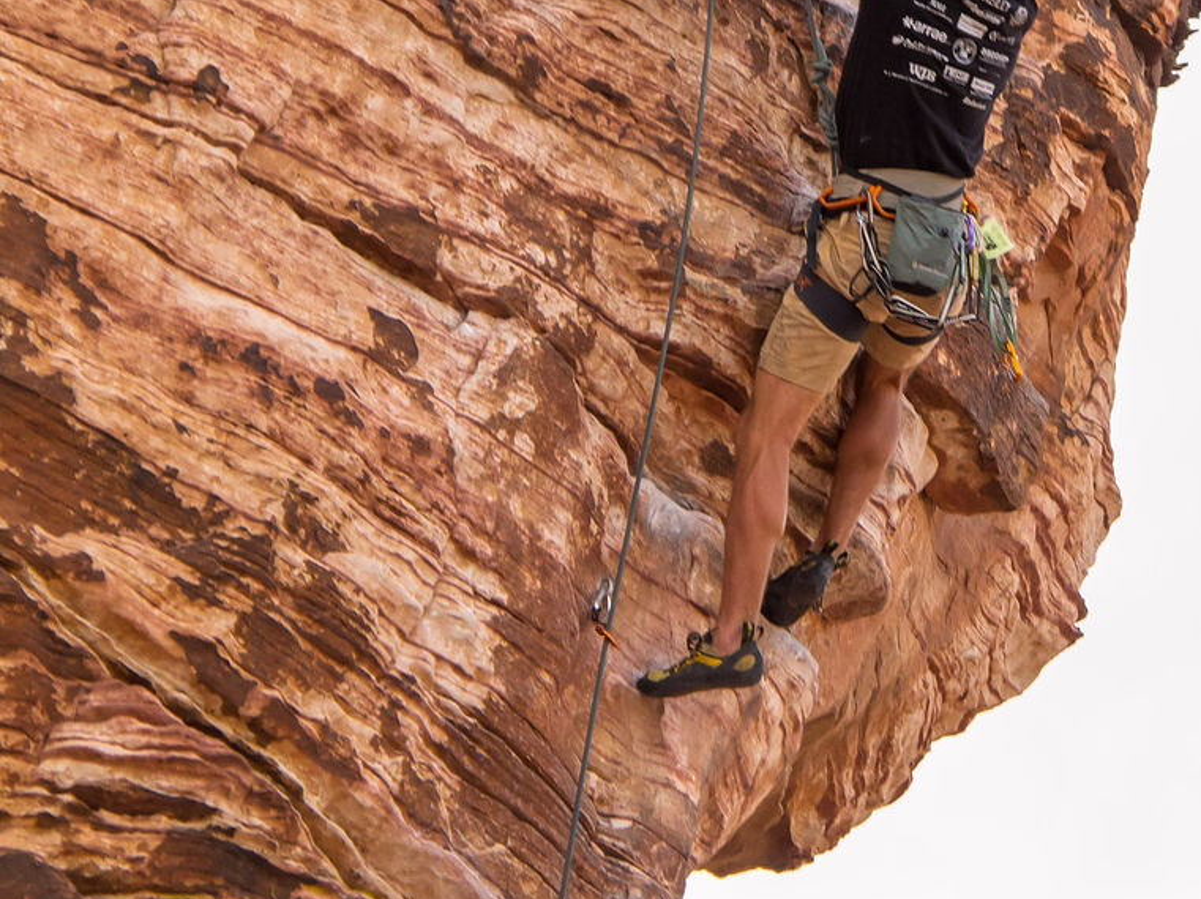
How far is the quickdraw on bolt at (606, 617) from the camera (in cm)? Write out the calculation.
Opposite edges: (606, 575), (612, 647)
True span ≈ 26.7 cm
Apparent span = √((612 − 606)² + (647 − 575)²) = 72 px
Focal length ≈ 4750 px
Distance = focal length × true span / apparent span = 4750 × 26.7 / 72 = 1761.5 cm
